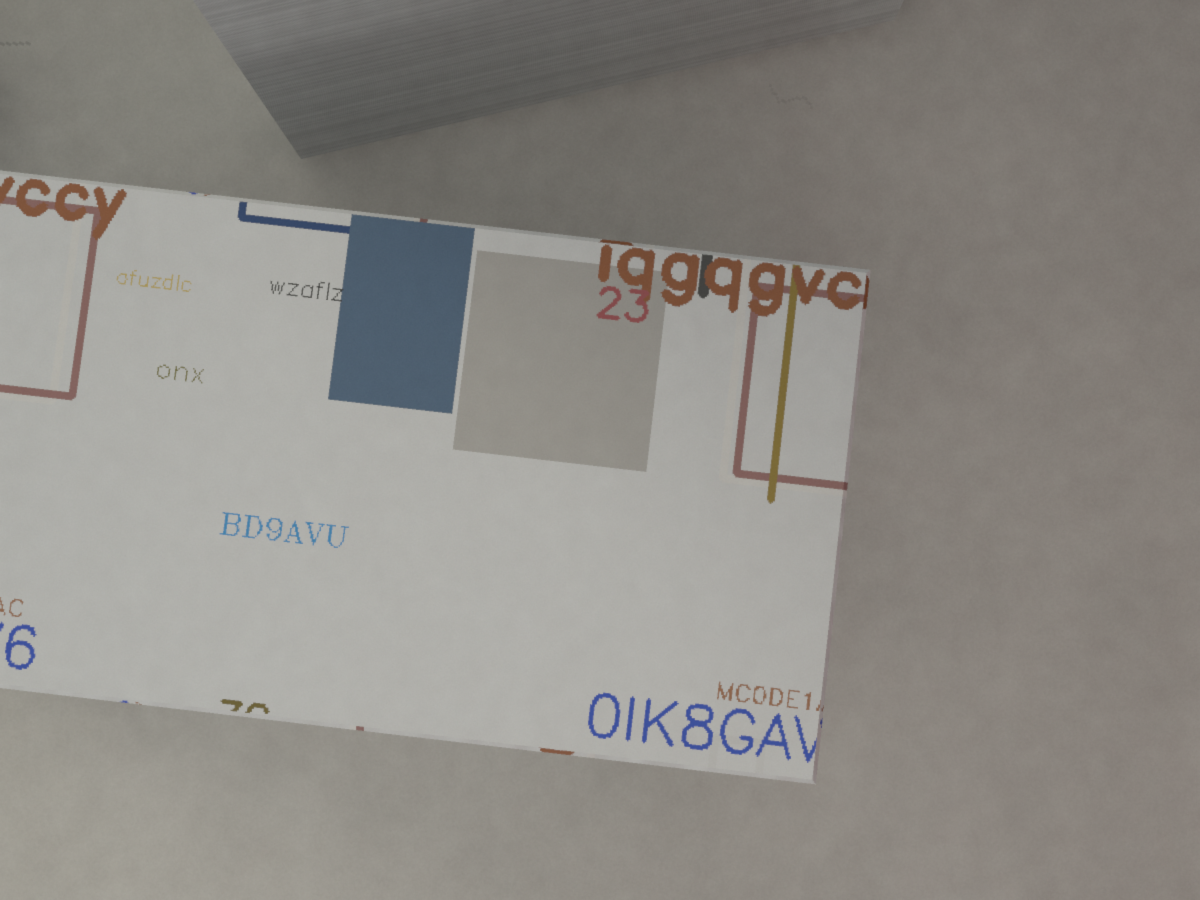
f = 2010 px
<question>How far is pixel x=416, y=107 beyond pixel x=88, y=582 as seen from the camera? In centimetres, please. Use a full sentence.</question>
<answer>Relative to pixel x=88, y=582, pixel x=416, y=107 is further back by 7.6 centimetres.</answer>
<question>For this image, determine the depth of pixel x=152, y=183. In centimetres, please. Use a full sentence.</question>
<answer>Pixel x=152, y=183 is at a depth of 46.4 centimetres.</answer>
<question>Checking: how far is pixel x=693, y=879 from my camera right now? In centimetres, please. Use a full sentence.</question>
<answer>The distance from the camera to pixel x=693, y=879 comes out to 45.0 centimetres.</answer>
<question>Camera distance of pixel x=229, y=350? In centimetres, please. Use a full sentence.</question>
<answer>The camera sees pixel x=229, y=350 at a depth of 36.8 centimetres.</answer>
